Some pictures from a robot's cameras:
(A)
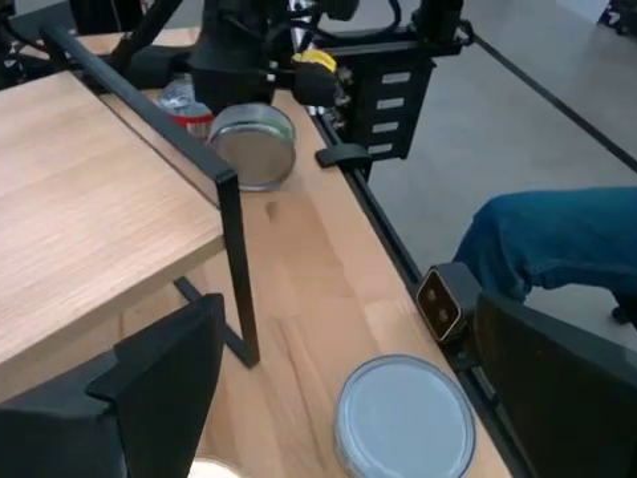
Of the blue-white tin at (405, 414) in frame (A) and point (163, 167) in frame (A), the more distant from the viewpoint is the blue-white tin at (405, 414) in frame (A).
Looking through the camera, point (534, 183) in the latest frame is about 171.3 cm away.
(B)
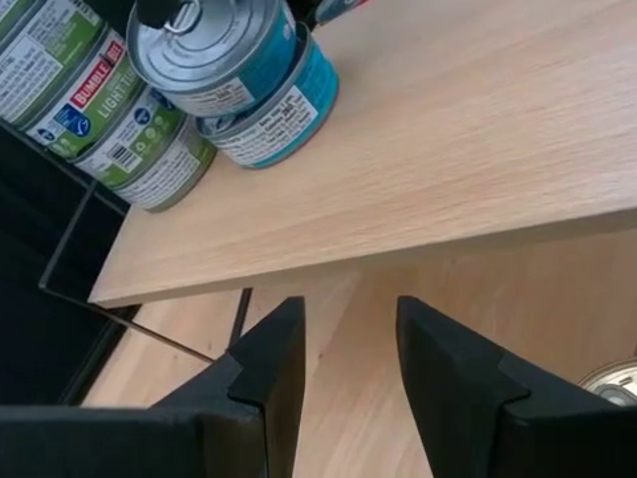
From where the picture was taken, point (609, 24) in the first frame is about 293.4 cm away.
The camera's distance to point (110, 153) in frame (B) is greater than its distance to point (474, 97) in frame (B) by 7.7 cm.
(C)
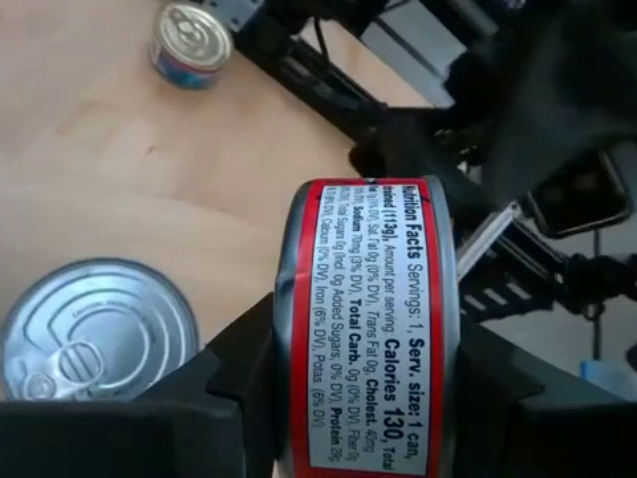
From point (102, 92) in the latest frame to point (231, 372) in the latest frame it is 44.0 cm.
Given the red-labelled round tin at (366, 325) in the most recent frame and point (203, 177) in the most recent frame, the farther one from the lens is point (203, 177) in the most recent frame.
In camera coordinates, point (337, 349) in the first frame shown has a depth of 32.8 cm.
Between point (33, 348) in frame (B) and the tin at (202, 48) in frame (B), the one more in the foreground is the tin at (202, 48) in frame (B).
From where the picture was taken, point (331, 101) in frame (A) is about 39.6 cm away.
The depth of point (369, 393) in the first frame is 27.6 cm.
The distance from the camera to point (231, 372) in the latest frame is 6.6 cm.
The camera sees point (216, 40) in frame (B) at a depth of 19.5 cm.
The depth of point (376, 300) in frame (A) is 36.1 cm.
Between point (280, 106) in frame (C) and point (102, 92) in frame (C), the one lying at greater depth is point (280, 106) in frame (C).
